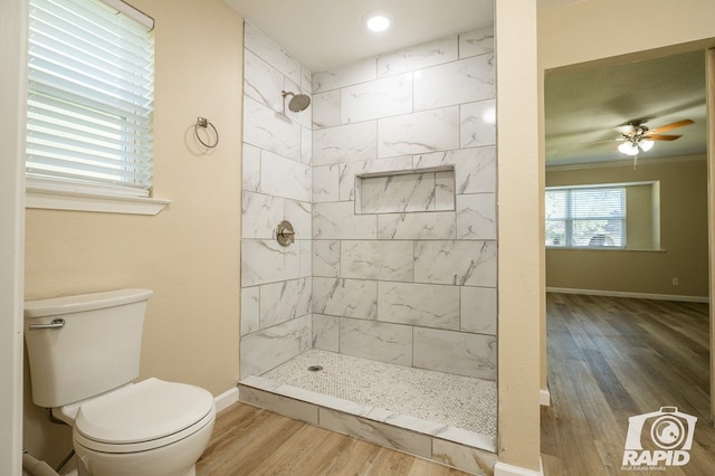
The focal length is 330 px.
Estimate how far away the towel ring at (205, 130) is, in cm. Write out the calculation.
Edges: (206, 117), (206, 148)
True span ≈ 17.8 cm
Apparent span = 148 − 117 = 31 px
Depth = focal length × true span / apparent span = 330 × 17.8 / 31 = 189.5 cm
